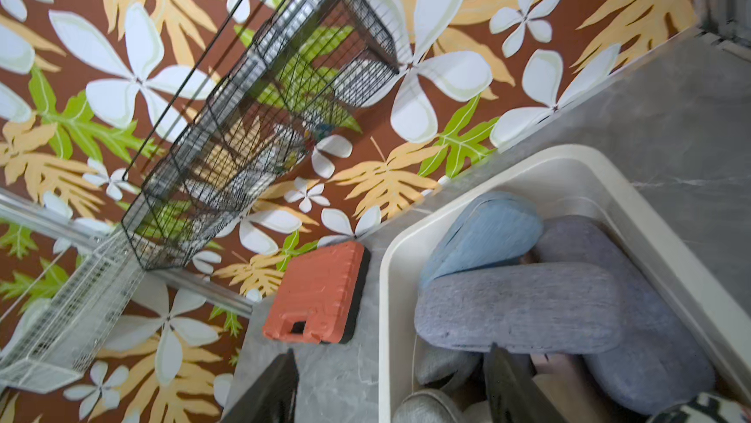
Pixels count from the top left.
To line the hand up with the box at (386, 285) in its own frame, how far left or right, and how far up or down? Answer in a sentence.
Move the gripper 0.2 cm to the right and 12.5 cm down.
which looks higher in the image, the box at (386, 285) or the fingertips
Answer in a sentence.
The box at (386, 285) is higher in the image.
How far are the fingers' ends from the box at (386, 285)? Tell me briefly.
My estimate: 22.0 cm.
